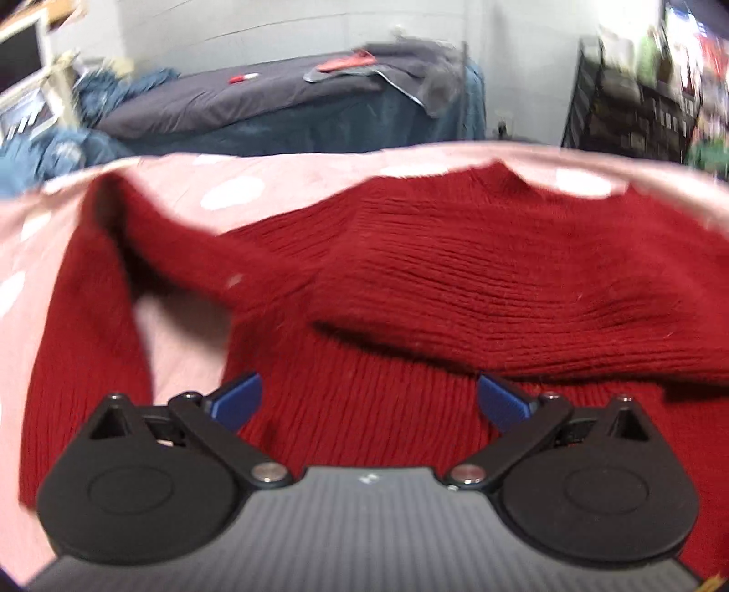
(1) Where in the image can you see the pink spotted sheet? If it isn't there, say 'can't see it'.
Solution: (191, 182)
